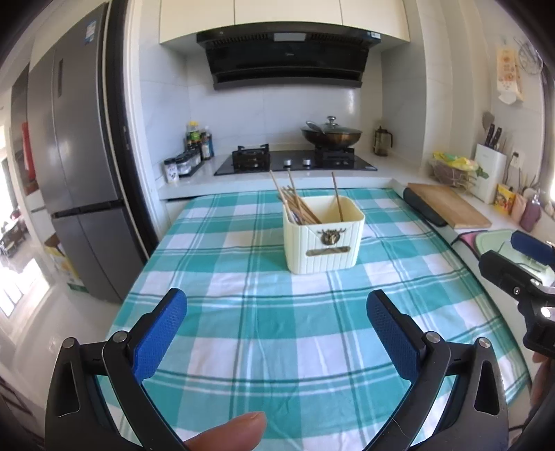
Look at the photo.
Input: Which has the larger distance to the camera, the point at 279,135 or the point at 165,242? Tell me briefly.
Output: It's the point at 279,135.
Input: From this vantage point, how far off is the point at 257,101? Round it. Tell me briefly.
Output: Depth: 116 centimetres.
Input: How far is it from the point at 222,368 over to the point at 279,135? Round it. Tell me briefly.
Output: It comes to 129 centimetres.
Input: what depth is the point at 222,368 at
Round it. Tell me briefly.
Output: Roughly 28 centimetres.
